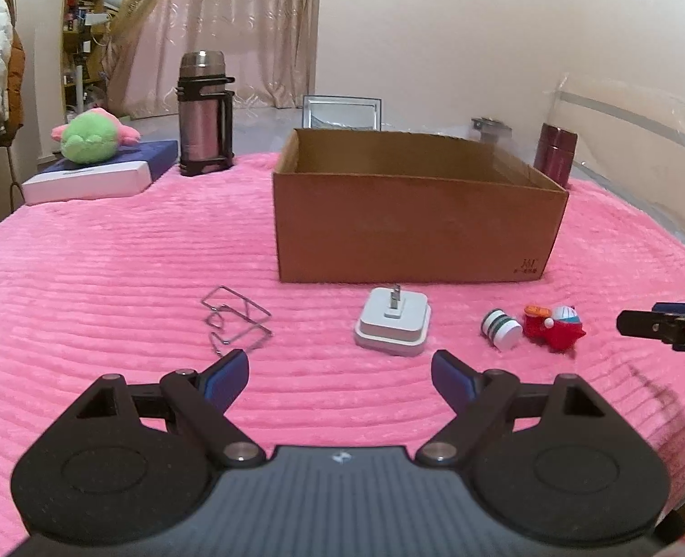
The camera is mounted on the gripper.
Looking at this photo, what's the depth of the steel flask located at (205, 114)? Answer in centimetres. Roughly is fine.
62 cm
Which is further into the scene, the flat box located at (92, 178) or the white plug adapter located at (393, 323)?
The flat box
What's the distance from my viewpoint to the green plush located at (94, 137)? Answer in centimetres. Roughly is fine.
54 cm
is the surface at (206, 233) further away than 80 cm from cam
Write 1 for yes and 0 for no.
0
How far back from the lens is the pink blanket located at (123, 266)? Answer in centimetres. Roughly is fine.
37 cm
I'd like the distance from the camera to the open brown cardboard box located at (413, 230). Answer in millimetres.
336 mm
